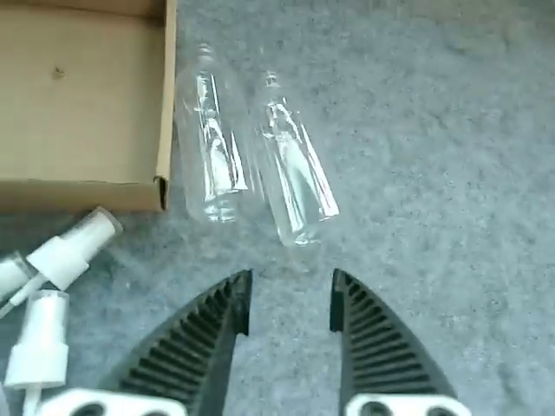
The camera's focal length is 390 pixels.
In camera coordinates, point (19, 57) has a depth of 236 mm.
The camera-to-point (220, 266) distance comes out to 217 mm.
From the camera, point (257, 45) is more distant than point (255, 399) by 88 mm.
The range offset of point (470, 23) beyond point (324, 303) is 133 mm.
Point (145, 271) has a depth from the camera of 207 mm.
